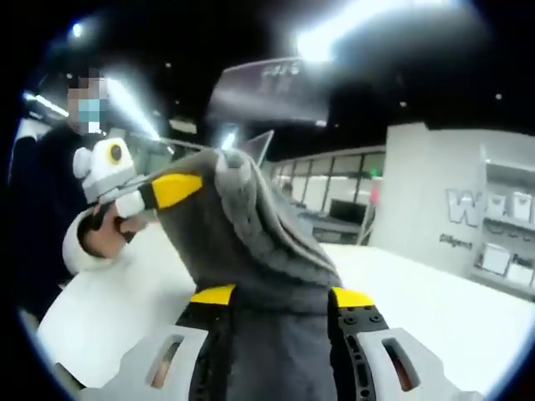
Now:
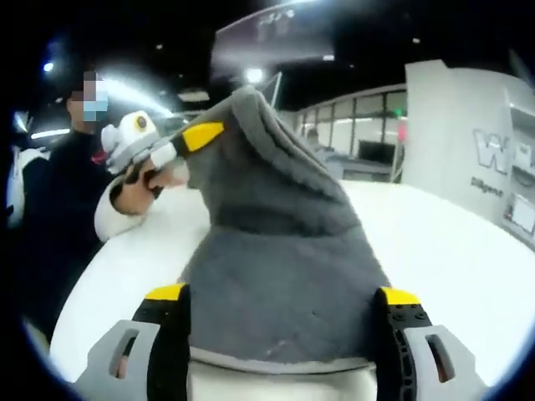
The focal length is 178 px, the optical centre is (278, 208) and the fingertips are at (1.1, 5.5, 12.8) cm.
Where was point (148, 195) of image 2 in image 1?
[119, 238]
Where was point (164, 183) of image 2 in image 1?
[136, 229]
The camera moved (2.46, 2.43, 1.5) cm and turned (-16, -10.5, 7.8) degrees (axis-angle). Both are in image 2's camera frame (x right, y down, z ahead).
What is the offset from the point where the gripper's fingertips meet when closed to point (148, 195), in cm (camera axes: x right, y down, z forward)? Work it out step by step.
Same point in image 1: (119, 238)
Lens distortion: too large to triangulate
Estimated depth ≈ 23.4 cm
Right of the camera ≈ -21.5 cm
Down from the camera ≈ -2.2 cm
Offset = (right, down, depth) - fingertips = (-21.5, -2.2, 23.4) - (1.1, 5.5, 12.8) = (-22.6, -7.7, 10.6) cm
Between the fingers? no
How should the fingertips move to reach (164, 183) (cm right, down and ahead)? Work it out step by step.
Same point in image 1: (136, 229)
Lens distortion: too large to triangulate
Estimated depth ≈ 23.7 cm
Right of the camera ≈ -18.1 cm
Down from the camera ≈ -3.9 cm
Offset = (right, down, depth) - fingertips = (-18.1, -3.9, 23.7) - (1.1, 5.5, 12.8) = (-19.2, -9.4, 10.9) cm
Between the fingers? no
